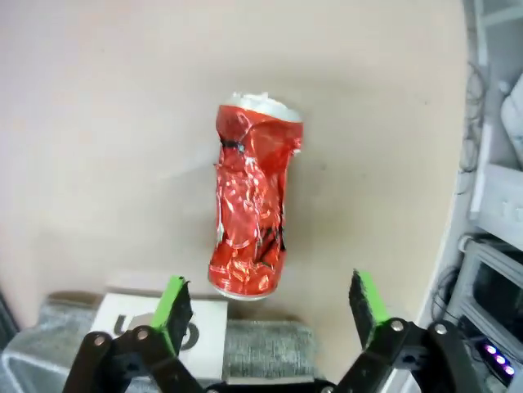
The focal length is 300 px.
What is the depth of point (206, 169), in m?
0.216
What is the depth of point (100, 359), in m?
0.079
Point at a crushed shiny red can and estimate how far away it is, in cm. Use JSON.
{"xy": [260, 131], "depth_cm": 16.8}
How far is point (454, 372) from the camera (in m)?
0.068
